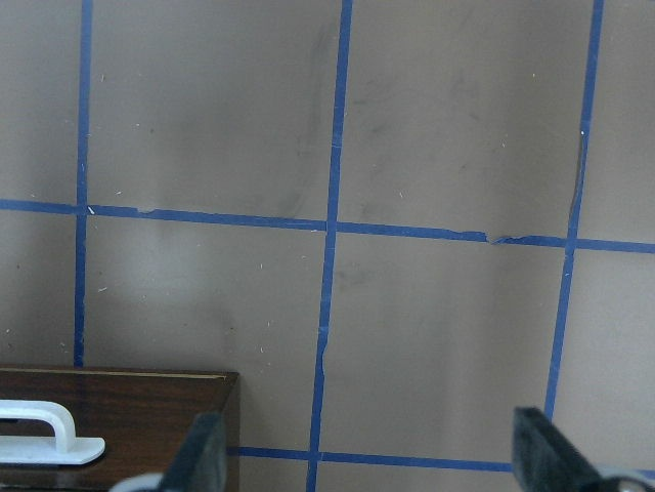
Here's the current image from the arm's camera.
(1) Now find how far the surface at <157, 458> is from the surface at <33, 208>. In cm, please. Answer in a sentence.
Solution: They're about 27.3 centimeters apart.
(2) I want to know how far the surface at <157, 458> is from the camera. In cm, please. Tell me briefly.
Solution: 35.4 centimeters.
(3) What's the camera depth reading for the surface at <214, 376>? In cm, please. Tell me briefly.
Solution: Approximately 46.8 centimeters.
(4) Tell me the distance from the camera to the surface at <542, 40>. In cm, please. Answer in a sentence.
Solution: I'd estimate 44.6 centimeters.
(5) From this vantage point, how far off is the surface at <180, 138>? In cm, please. Answer in a sentence.
Solution: I'd say 45.3 centimeters.
(6) In this picture, how far from the camera is the surface at <33, 208>? In cm, please. Answer in a sentence.
Solution: I'd say 46.0 centimeters.
